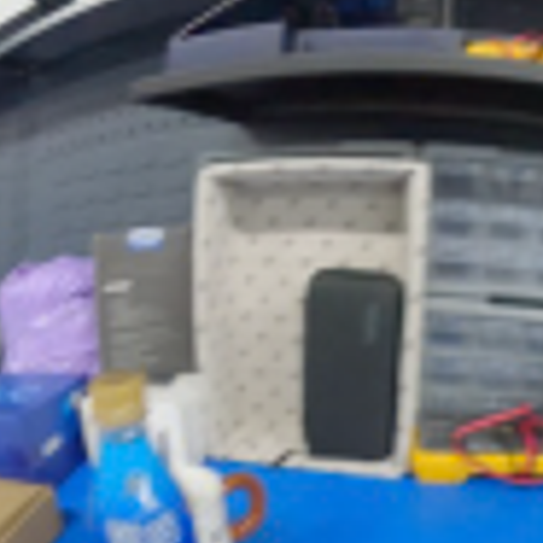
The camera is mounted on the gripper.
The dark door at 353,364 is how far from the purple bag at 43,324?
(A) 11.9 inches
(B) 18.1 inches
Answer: B
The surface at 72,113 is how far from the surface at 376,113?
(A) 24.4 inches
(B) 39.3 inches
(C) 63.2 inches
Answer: A
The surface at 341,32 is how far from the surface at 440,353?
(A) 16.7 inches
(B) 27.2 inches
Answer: A
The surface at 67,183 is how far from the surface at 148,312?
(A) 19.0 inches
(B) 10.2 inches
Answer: A
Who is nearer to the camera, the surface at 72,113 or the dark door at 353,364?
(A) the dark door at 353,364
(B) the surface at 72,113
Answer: A
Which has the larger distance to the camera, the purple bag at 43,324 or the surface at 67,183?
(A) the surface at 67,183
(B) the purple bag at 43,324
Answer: A
